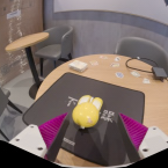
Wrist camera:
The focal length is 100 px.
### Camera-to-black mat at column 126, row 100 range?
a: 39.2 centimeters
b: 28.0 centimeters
b

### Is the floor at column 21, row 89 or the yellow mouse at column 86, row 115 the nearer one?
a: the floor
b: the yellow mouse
b

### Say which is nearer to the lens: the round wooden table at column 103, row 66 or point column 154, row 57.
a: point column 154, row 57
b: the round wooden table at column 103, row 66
b

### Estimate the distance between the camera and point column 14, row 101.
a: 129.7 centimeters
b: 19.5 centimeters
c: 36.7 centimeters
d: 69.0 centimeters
a

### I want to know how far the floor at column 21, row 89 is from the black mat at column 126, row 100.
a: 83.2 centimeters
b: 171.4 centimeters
b

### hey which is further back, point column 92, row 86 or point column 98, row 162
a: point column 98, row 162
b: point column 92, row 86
b

